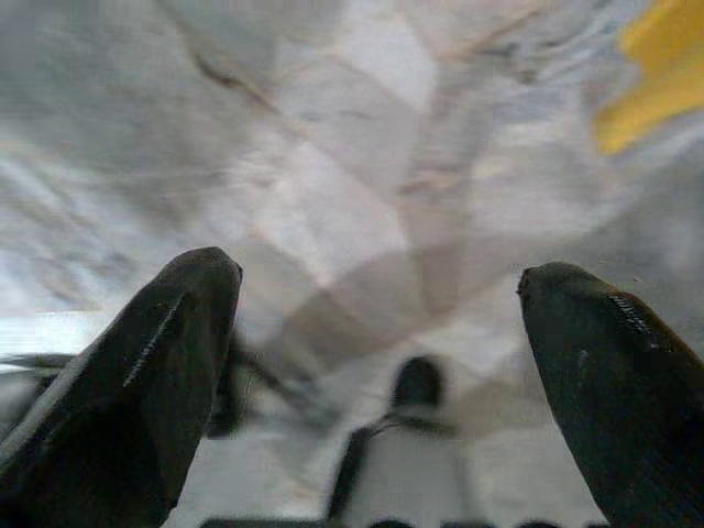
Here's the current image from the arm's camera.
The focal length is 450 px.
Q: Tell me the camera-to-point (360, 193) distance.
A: ~0.649 meters
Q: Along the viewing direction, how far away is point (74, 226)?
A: ~0.685 meters
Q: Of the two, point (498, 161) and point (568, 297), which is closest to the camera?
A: point (568, 297)
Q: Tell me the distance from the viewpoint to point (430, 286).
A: ~0.639 meters
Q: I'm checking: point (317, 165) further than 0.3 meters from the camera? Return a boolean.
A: true
